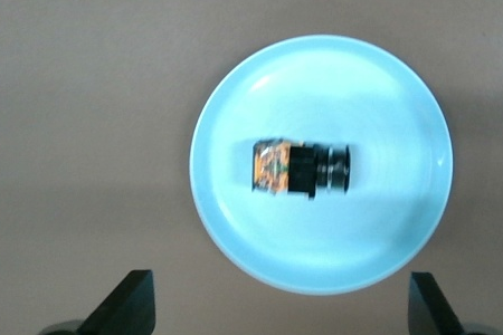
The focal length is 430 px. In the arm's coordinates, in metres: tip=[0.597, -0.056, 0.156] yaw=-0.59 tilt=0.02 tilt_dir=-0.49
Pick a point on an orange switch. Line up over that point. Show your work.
Orange switch: pixel (302, 169)
Spot straight below the gripper: (291, 197)
Gap right in the picture ≈ 0.009 m
Gap up in the picture ≈ 0.026 m
Picture right, in the arm's axes = (cos(yaw), sin(yaw)) = (cos(-0.59), sin(-0.59)) = (0.831, -0.556)
Picture up, in the arm's axes = (-sin(yaw), cos(yaw)) = (0.556, 0.831)
Move = gap right × picture right + gap up × picture up = 0.009 × (0.831, -0.556) + 0.026 × (0.556, 0.831) = (0.022, 0.017) m
New position = tip + move = (0.597, -0.056) + (0.022, 0.017) = (0.619, -0.039) m
Length of the move = √(0.022² + 0.017²) = 0.028 m
Already lined up (within 0.02 m)? 0.028 ≥ 0.02, so no
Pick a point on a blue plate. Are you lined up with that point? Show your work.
Blue plate: pixel (395, 229)
Spot straight below the gripper: (291, 197)
Gap right in the picture ≈ 0.077 m
Gap up in the picture ≈ -0.025 m
Picture right, in the arm's axes = (cos(yaw), sin(yaw)) = (cos(-0.59), sin(-0.59)) = (0.831, -0.556)
Picture up, in the arm's axes = (-sin(yaw), cos(yaw)) = (0.556, 0.831)
Move = gap right × picture right + gap up × picture up = 0.077 × (0.831, -0.556) + (-0.025) × (0.556, 0.831) = (0.050, -0.064) m
New position = tip + move = (0.597, -0.056) + (0.050, -0.064) = (0.647, -0.120) m
Length of the move = √(0.050² + (-0.064)²) = 0.081 m
Lined up (within 0.02 m)? 0.081 ≥ 0.02, so no
